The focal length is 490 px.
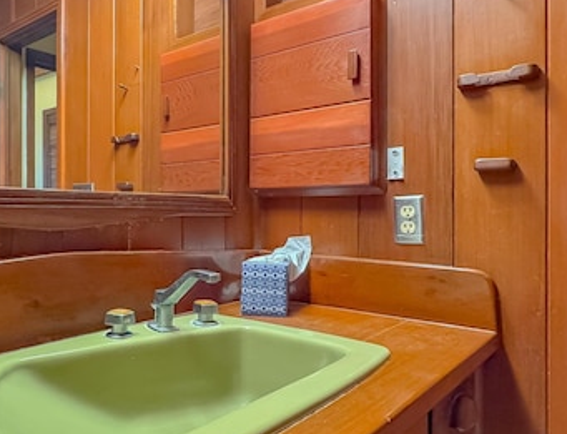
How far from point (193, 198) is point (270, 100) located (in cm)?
32

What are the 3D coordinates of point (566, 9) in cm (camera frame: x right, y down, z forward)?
(49, -37, 85)

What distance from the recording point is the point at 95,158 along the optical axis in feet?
3.15

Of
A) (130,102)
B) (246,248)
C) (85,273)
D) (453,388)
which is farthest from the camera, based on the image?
(246,248)

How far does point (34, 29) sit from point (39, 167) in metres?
0.26

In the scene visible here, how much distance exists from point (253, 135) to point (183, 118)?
19cm

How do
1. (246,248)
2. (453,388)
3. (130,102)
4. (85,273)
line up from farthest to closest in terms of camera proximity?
1. (246,248)
2. (130,102)
3. (85,273)
4. (453,388)

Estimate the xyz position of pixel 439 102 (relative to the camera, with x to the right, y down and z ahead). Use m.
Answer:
(0.32, -0.24, 1.00)

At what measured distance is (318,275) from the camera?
1.18m

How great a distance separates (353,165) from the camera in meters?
1.07

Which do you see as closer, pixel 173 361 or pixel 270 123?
pixel 173 361

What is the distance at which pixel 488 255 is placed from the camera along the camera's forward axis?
97 centimetres

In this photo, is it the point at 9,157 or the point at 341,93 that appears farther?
the point at 341,93

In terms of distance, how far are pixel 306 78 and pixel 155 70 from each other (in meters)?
0.37

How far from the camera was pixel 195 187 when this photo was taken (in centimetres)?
118

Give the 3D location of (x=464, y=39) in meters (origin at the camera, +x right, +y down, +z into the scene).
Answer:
(0.36, -0.35, 0.96)

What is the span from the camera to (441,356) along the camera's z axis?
0.80 meters

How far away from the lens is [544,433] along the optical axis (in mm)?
935

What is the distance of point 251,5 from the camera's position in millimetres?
1257

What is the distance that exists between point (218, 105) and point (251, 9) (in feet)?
0.93

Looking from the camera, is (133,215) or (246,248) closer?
(133,215)

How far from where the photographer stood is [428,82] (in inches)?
39.9

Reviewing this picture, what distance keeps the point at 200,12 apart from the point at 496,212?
0.84 m
